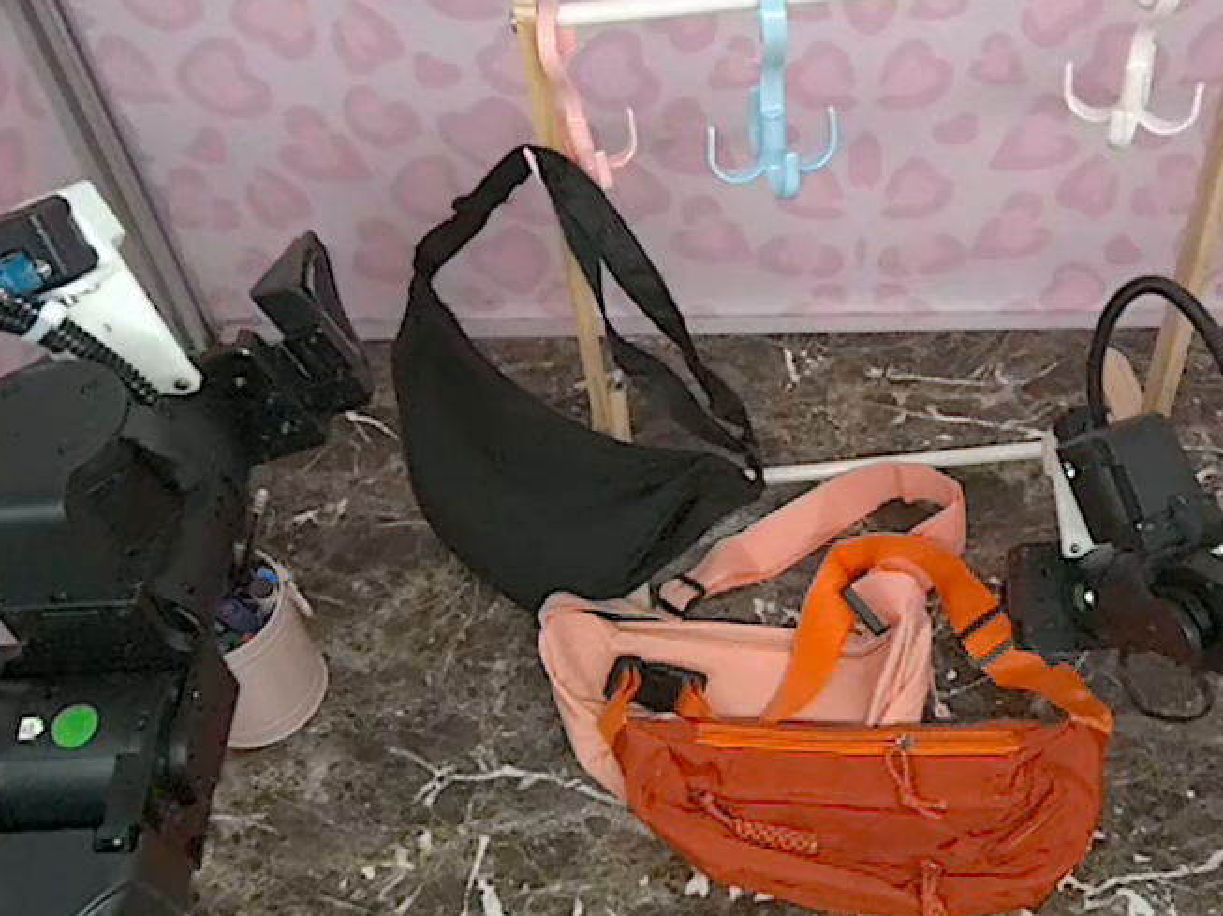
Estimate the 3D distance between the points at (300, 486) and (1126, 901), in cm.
70.1
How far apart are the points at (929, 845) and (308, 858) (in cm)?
41.0
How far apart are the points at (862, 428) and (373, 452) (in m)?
0.402
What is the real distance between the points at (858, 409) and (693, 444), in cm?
27.7
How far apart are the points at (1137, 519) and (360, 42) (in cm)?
68.9
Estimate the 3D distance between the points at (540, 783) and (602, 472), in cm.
21.8
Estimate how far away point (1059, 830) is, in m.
0.886
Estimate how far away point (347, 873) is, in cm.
92.0
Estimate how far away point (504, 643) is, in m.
1.032
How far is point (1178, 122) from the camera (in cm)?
86.0
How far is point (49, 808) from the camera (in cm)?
46.4
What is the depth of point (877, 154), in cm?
113.9
